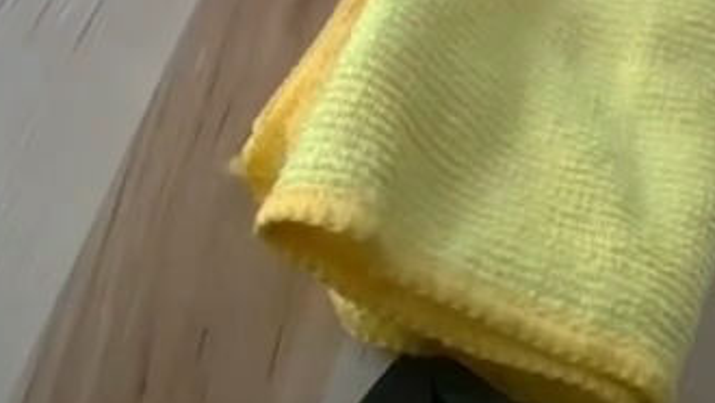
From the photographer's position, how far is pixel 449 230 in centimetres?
9.4

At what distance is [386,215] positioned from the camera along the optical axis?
0.294 ft

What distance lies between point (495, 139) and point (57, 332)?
0.07 metres

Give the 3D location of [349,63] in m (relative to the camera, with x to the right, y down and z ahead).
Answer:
(-0.001, -0.018, 0.096)

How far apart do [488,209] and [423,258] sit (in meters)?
0.01

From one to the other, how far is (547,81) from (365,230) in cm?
4.1

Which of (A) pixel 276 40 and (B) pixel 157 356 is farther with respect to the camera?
(A) pixel 276 40

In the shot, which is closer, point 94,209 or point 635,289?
point 635,289

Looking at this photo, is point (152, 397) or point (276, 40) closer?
point (152, 397)

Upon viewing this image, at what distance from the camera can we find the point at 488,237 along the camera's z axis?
94 mm

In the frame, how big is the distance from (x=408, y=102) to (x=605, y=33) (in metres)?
0.04

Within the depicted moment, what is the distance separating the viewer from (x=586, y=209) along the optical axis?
3.89 inches

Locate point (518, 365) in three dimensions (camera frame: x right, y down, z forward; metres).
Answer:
(0.022, 0.022, 0.092)

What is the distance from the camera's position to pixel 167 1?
132 mm

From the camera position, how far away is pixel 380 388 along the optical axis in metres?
0.09

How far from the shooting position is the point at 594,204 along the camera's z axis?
9.9 cm

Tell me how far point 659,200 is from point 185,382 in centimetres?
7.7

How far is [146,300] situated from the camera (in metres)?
0.11

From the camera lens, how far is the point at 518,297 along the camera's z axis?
0.09m

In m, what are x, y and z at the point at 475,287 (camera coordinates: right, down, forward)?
(0.015, 0.011, 0.091)

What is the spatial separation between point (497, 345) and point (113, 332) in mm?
60
